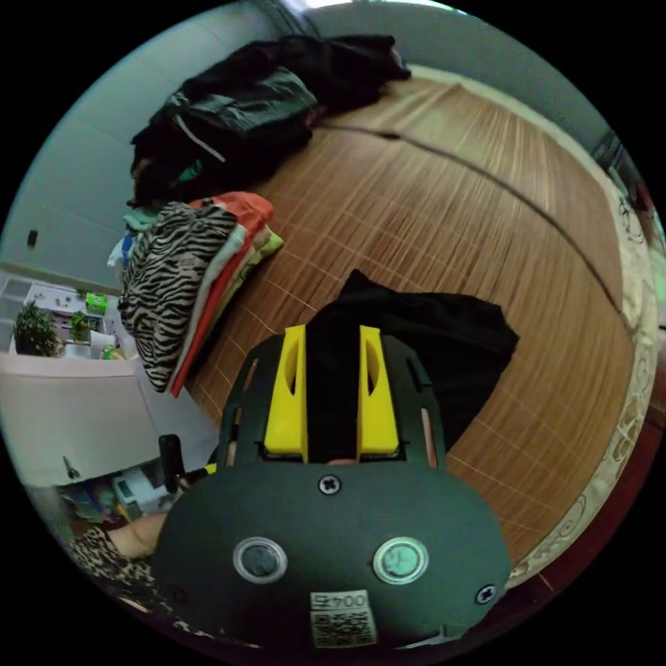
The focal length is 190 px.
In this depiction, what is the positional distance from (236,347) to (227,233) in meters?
0.204

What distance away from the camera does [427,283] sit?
10.40 inches

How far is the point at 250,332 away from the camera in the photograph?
335 millimetres

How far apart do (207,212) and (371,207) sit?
277 millimetres

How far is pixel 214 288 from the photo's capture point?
0.286 meters

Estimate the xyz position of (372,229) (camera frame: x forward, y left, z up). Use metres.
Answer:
(0.291, -0.062, 0.181)

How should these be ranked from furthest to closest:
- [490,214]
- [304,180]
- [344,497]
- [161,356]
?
[304,180], [161,356], [490,214], [344,497]

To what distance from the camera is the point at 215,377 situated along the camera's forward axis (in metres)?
0.350

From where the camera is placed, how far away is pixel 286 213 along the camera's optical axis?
340mm

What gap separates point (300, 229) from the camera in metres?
0.327

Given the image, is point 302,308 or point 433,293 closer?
point 433,293

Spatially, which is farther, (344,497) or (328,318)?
(328,318)

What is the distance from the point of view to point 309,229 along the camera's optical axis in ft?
1.056

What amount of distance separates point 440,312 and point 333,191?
0.980ft

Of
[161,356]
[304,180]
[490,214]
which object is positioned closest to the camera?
[490,214]

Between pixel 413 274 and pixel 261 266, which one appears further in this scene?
pixel 261 266

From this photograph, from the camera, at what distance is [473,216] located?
244 millimetres

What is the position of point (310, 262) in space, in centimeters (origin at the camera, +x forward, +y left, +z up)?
(31.6, 4.2, 13.0)

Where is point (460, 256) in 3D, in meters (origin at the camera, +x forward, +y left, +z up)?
(0.251, -0.197, 0.129)

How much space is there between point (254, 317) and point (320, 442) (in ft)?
0.794

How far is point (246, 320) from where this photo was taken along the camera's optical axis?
34.0 cm

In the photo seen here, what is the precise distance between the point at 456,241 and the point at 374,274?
0.150 m

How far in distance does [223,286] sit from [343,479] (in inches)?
13.43
